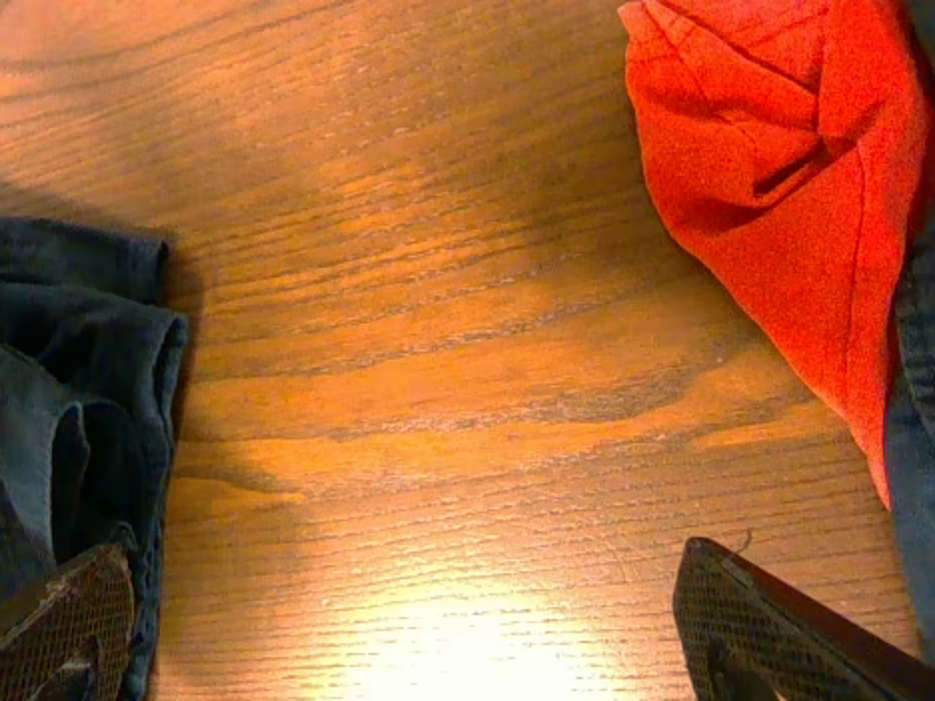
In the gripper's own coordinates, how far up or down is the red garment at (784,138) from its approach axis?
up 0.050 m
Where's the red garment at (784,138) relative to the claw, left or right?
right
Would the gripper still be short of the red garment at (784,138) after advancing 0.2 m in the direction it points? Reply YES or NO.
NO
